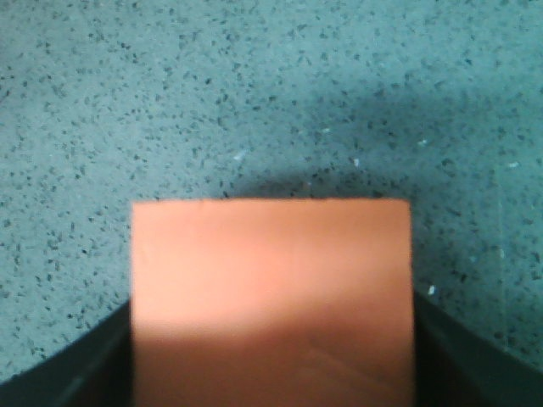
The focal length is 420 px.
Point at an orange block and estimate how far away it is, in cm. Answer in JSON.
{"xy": [272, 303], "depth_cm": 8.8}
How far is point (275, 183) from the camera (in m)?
0.16
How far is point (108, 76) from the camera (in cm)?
17.1
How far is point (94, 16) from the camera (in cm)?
17.6
